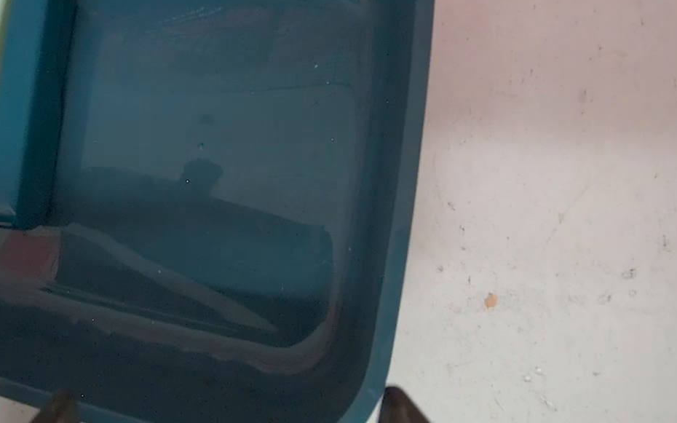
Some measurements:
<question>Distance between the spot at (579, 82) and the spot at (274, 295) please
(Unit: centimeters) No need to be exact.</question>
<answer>~19 cm</answer>
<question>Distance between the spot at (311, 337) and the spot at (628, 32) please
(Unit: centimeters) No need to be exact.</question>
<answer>~22 cm</answer>
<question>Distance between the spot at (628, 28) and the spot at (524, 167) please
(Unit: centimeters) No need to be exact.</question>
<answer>~9 cm</answer>
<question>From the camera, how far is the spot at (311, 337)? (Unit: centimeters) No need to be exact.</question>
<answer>~27 cm</answer>
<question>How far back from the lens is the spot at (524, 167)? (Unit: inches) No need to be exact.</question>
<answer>~11 in</answer>
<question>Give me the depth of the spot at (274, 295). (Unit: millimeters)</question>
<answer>~272 mm</answer>
